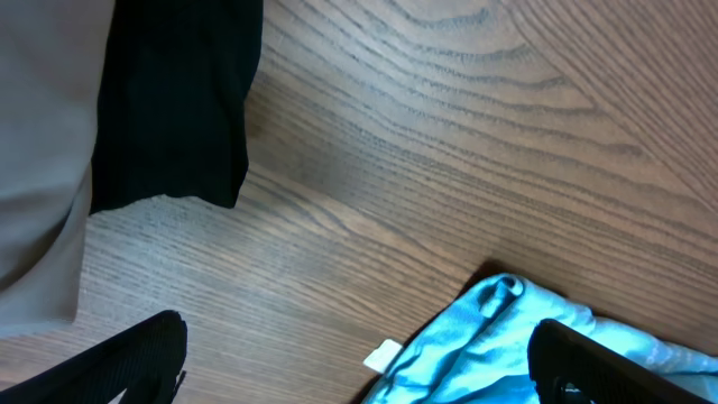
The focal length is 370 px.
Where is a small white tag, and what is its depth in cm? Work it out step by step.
Pixel: (379, 358)
Endpoints: (371, 369), (393, 341)
Size in the image = sqrt((393 - 371)**2 + (369 - 341)**2) = 36 px
True size ~ 2.6 cm
Distance from the camera = focal length * true size / size in the image = 370 * 2.6 / 36 = 26.7 cm
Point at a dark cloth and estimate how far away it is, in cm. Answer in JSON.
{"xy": [183, 43], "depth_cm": 10.2}
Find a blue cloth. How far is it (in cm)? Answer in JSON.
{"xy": [462, 365], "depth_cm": 25.1}
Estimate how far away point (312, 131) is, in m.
0.18
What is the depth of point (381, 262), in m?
0.22
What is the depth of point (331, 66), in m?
0.17
